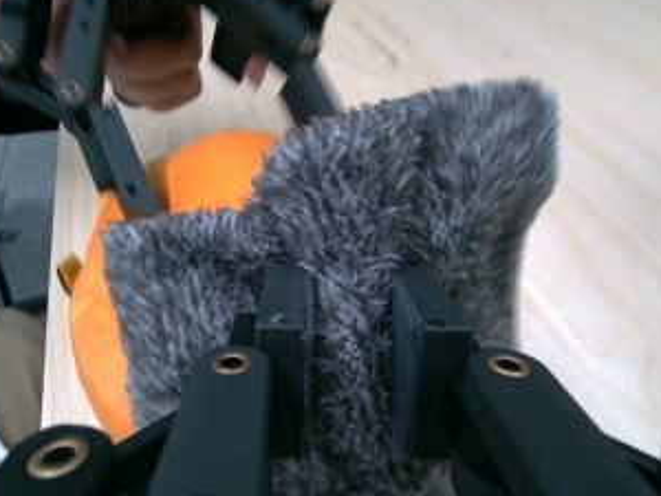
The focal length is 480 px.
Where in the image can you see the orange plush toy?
(210, 170)

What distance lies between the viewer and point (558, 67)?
0.368 metres

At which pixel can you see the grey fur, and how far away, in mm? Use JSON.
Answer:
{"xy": [358, 261], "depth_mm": 88}

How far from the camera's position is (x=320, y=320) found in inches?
3.38

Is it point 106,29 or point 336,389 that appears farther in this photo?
point 106,29

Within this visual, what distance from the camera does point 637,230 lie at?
0.837 ft

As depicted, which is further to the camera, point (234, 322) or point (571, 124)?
point (571, 124)

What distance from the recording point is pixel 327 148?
0.082 m

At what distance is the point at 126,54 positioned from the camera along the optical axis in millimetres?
190

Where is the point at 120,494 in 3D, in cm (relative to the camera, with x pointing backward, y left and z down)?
(-6.1, 2.8, 3.3)

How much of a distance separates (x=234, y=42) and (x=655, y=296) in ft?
0.707

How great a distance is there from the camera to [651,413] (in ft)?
0.629

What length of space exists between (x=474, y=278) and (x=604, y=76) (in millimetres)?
332

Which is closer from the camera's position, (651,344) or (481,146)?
(481,146)

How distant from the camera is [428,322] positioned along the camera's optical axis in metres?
0.074

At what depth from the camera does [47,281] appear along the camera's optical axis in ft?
3.738

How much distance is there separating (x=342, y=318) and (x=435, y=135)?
0.124ft

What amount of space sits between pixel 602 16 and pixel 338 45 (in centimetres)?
22.2

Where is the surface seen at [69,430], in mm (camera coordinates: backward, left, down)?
(-59, 34, 24)
